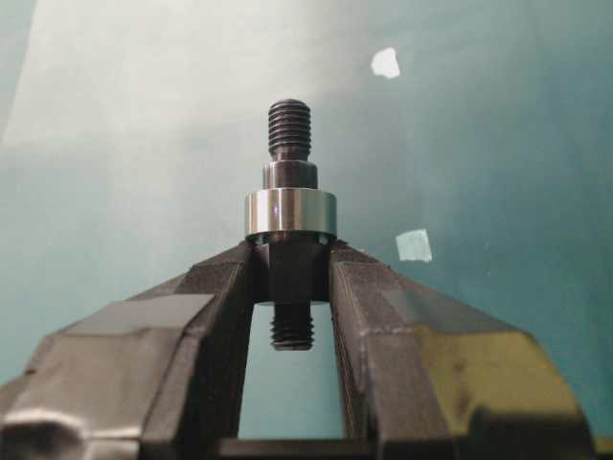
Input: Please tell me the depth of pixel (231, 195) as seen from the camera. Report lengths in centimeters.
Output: 24.6 centimeters
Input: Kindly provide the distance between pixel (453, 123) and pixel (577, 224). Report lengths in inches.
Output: 2.4 inches
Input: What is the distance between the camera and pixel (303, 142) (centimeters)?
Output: 16.1 centimeters
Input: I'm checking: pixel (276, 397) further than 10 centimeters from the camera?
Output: Yes
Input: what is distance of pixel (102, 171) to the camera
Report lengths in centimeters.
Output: 26.5 centimeters
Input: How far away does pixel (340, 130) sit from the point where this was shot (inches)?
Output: 9.8 inches
